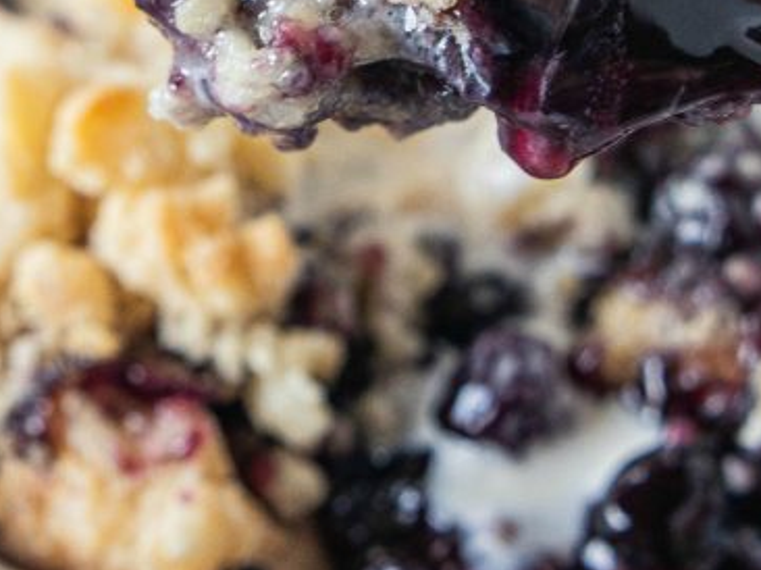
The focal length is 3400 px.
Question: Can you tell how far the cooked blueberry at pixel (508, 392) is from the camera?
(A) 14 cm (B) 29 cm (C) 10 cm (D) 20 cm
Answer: (B) 29 cm

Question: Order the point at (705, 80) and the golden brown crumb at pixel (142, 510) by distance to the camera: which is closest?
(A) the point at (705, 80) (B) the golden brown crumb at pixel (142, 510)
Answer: (A) the point at (705, 80)

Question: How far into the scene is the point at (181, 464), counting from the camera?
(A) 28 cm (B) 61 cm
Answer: (A) 28 cm

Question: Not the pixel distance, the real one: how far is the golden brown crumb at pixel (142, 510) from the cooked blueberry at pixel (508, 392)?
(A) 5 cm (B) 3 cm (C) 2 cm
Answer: (B) 3 cm

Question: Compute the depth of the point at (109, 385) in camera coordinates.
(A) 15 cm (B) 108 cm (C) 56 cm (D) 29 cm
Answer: (D) 29 cm

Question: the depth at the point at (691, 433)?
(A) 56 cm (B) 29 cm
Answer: (B) 29 cm

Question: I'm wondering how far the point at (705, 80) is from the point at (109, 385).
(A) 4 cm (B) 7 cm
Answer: (B) 7 cm

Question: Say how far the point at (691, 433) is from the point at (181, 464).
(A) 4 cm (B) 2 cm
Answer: (A) 4 cm

